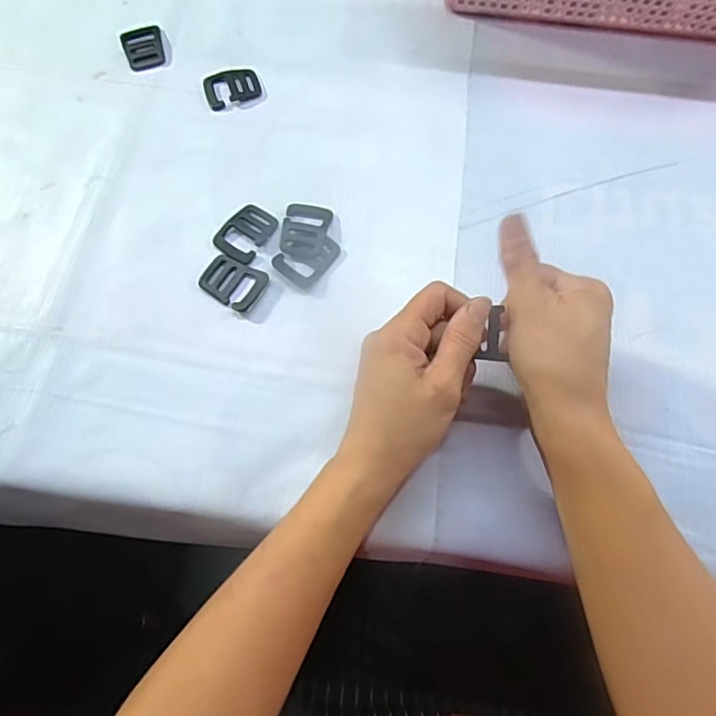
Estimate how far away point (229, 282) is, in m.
0.372
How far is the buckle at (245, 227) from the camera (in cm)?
38.8
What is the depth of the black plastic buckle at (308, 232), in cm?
38.7
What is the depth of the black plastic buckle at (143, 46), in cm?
44.6
